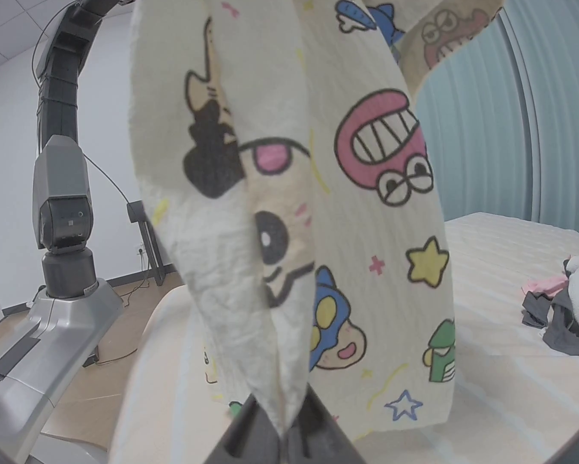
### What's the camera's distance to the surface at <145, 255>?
1.899m.

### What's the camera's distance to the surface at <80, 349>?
0.181m.

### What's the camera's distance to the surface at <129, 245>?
1.825m.

